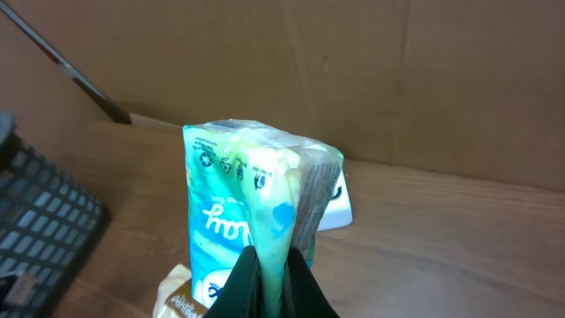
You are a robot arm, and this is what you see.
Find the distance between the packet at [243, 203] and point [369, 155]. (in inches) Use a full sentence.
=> The distance of the packet at [243, 203] from point [369, 155] is about 18.5 inches.
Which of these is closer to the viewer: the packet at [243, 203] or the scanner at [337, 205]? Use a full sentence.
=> Between the packet at [243, 203] and the scanner at [337, 205], the one closer to the camera is the packet.
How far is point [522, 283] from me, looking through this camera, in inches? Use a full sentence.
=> Relative to the camera, point [522, 283] sits at a depth of 15.1 inches.
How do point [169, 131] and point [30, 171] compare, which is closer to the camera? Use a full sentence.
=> Of point [169, 131] and point [30, 171], the one in front from the camera's view is point [30, 171].
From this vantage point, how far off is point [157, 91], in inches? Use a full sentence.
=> Point [157, 91] is at a depth of 25.2 inches.
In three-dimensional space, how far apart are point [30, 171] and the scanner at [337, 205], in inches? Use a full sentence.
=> The distance of point [30, 171] from the scanner at [337, 205] is about 19.5 inches.
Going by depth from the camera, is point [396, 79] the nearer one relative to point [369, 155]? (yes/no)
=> Yes.
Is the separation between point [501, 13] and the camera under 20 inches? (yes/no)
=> Yes.
